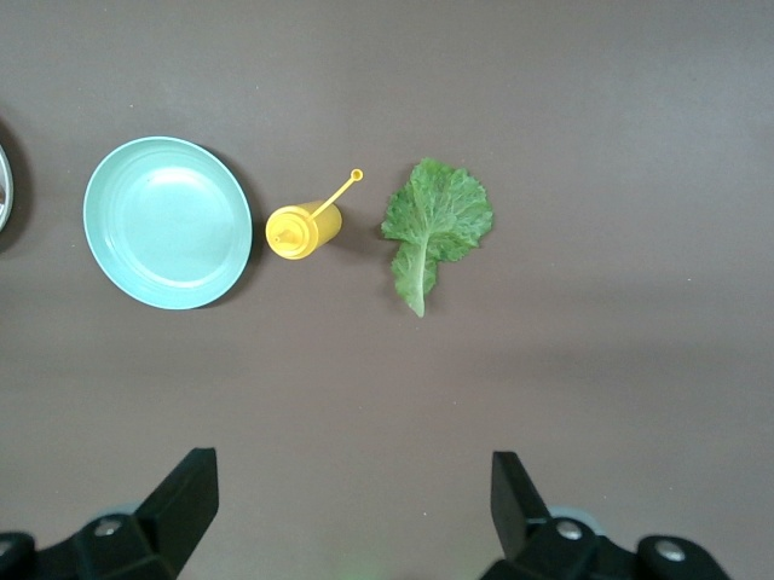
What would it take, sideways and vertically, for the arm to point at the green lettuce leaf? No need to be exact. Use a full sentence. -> To point right at the green lettuce leaf, I need to shift 0.07 m to the right and 0.10 m up.
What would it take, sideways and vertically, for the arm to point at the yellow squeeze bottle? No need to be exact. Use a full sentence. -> To point right at the yellow squeeze bottle, I need to shift 0.07 m to the left and 0.09 m up.
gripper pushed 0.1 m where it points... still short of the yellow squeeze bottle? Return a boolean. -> True
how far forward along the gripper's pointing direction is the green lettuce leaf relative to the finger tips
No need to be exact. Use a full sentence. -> Ignoring sideways offset, the green lettuce leaf is ahead of the fingertips along the gripper's axis by 0.37 m.
